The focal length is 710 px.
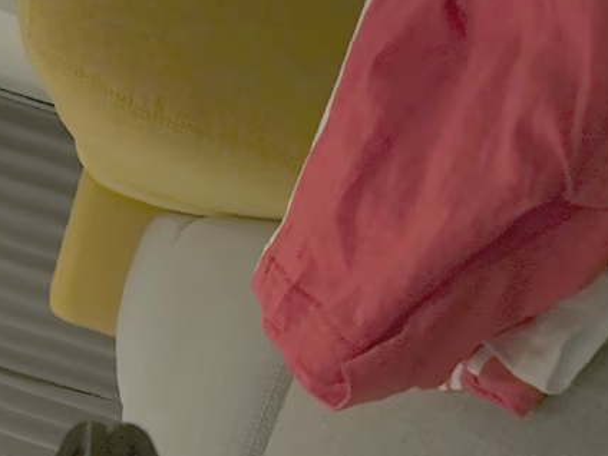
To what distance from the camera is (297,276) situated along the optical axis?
30.2cm

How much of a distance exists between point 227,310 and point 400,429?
0.572m

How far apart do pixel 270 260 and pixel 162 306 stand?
1.173 metres

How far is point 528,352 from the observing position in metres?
0.249

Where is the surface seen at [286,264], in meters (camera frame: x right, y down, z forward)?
(-0.007, 0.015, 0.316)

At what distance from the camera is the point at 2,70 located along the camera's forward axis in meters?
2.870

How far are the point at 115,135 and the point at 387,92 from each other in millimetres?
404

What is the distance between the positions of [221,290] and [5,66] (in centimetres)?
211.7

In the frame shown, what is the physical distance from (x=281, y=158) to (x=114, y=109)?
149mm

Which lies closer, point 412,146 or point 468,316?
point 468,316

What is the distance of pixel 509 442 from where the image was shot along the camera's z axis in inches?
10.21

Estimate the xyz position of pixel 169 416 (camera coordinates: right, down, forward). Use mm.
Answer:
(-172, 250, 935)

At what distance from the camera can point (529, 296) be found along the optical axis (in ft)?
0.763

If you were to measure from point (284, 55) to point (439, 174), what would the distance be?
1.292ft

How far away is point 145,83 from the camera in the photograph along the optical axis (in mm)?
605

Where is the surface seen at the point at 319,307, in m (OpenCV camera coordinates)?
(0.006, 0.030, 0.277)

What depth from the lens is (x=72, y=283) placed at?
9.426ft

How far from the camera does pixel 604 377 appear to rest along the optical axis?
0.237 meters

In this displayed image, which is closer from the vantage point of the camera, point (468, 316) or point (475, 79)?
point (468, 316)

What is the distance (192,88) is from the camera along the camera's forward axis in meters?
0.610
